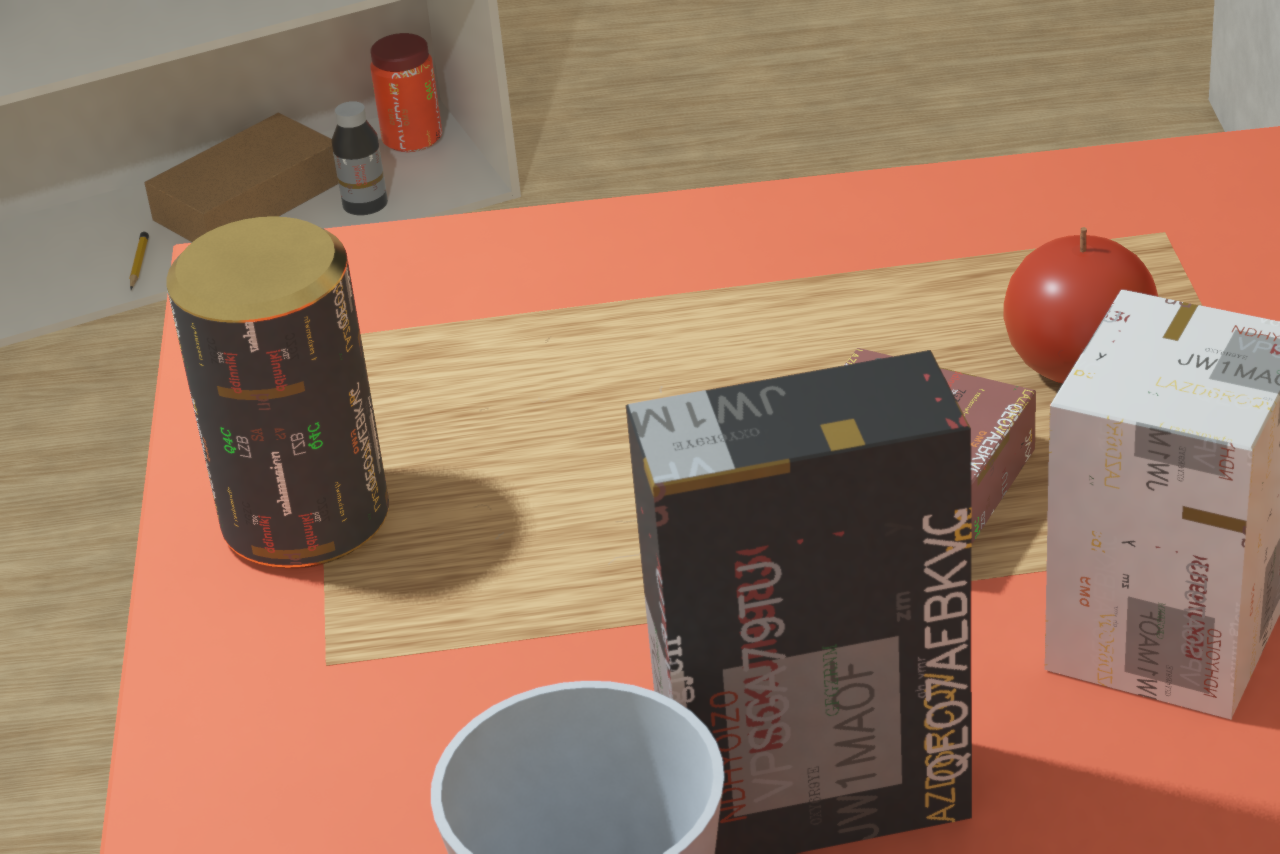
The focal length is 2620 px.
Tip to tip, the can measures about 133mm.
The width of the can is 64mm.
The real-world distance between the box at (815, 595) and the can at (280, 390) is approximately 245mm.
